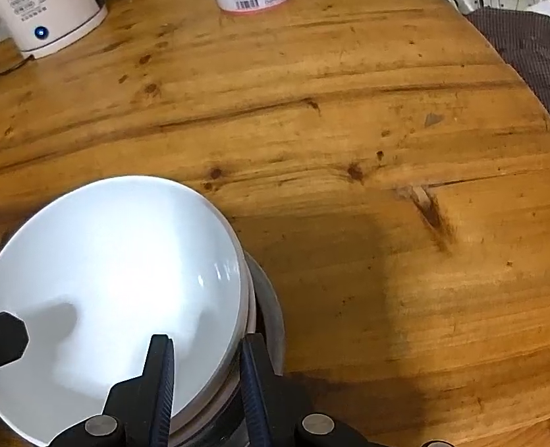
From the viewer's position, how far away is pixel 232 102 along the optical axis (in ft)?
1.01

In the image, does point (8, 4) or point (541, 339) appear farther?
point (8, 4)

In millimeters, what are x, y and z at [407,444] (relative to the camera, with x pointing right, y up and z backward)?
(62, -94, -153)

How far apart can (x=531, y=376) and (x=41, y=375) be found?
0.22 metres

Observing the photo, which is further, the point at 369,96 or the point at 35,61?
the point at 35,61

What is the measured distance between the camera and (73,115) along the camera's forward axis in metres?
0.34

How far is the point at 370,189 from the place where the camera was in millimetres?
238

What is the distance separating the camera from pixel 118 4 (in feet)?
1.70

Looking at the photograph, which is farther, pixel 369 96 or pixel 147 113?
pixel 147 113

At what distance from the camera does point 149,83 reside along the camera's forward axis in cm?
35.0

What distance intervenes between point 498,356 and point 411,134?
15.3cm

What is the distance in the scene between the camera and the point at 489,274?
0.638 feet

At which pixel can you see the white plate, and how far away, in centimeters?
[116,295], 15.9 centimeters

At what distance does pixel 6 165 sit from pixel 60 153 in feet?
0.22

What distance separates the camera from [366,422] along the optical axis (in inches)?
6.38

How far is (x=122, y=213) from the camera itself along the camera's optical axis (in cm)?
15.9

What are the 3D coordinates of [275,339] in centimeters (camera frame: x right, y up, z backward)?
(0.1, -4.4, -15.3)

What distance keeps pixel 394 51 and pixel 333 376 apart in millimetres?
274
